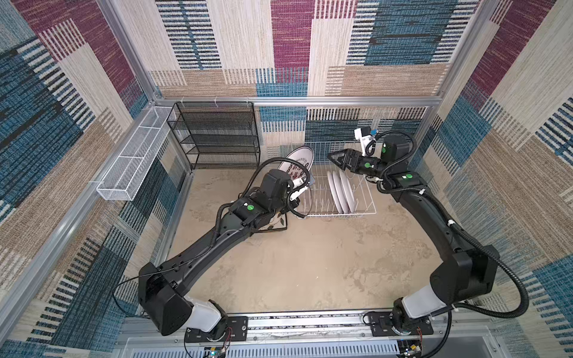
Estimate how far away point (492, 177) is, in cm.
73.4
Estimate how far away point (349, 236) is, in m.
0.96
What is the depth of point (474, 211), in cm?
81.4
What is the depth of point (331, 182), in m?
0.91
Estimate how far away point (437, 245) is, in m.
0.49
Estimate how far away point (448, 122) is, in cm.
93.1
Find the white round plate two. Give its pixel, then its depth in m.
(335, 197), 0.897 m
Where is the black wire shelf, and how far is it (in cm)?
(217, 135), 112.1 cm
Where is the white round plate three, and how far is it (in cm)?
(339, 187), 92.0 cm
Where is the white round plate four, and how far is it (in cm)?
(346, 185), 93.2 cm
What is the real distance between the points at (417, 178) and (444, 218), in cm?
12.6
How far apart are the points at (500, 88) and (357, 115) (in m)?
0.49
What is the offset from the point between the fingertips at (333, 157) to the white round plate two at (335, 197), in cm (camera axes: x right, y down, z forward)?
3.6, 14.2, 13.8
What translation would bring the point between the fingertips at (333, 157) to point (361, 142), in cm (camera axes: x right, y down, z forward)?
7.2, -3.5, -7.0
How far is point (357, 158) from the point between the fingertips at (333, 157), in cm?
11.0
